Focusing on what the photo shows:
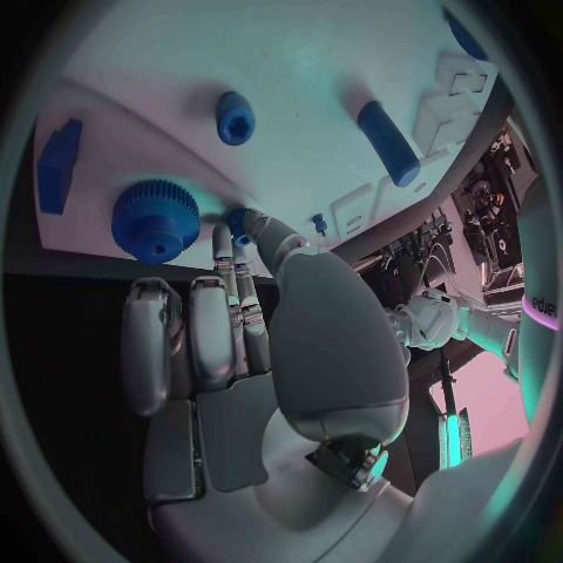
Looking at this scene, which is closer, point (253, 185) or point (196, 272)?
point (253, 185)

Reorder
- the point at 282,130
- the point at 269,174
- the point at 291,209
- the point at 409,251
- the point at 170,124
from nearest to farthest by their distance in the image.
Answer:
the point at 170,124
the point at 282,130
the point at 269,174
the point at 291,209
the point at 409,251

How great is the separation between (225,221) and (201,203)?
0.03 m

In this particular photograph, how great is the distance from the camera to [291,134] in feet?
0.22

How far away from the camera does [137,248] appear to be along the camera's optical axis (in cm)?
7.6

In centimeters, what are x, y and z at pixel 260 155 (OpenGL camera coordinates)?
(-0.9, 5.4, -7.5)

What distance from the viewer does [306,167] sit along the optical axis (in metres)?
0.10

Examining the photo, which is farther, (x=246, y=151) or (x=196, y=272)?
(x=196, y=272)

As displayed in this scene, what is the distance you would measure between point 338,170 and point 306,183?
0.03 metres

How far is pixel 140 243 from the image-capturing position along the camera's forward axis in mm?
74

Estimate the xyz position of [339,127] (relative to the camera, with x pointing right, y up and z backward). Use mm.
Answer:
(34, 67, -67)

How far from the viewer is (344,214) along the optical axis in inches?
6.97

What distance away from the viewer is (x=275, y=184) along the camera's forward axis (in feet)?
0.34

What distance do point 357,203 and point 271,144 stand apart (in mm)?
134

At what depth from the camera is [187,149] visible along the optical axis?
0.201 feet

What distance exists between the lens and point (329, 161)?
0.312 feet

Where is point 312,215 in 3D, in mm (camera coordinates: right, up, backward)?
(41, 60, -172)

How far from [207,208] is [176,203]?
28mm

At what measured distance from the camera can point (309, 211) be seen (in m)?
0.16

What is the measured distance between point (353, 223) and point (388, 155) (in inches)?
6.82

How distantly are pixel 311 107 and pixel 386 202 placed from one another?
195 millimetres

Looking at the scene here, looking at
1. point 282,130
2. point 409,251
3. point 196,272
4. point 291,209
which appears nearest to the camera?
point 282,130

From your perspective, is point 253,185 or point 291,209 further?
point 291,209
